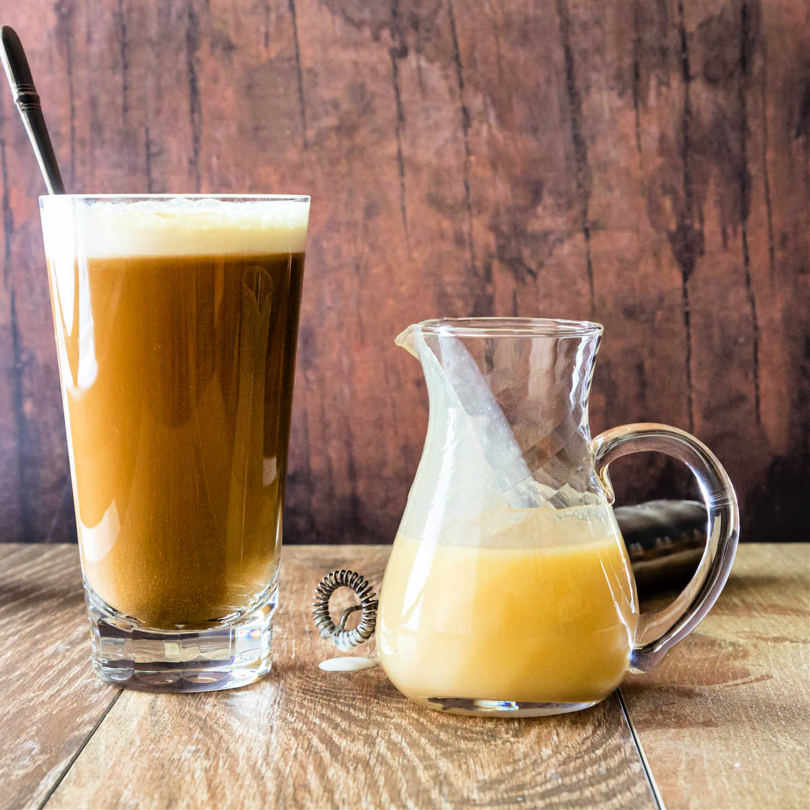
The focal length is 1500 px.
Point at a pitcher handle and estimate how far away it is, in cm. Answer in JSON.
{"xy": [717, 532], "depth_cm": 45.7}
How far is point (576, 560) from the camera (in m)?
0.435
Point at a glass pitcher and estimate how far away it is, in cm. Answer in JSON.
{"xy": [523, 532], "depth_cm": 43.4}
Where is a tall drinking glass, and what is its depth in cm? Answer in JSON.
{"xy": [177, 421], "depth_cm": 46.1}
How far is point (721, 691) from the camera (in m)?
0.468
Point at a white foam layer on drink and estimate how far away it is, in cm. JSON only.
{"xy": [173, 227], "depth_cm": 45.2}
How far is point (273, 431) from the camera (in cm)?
48.4
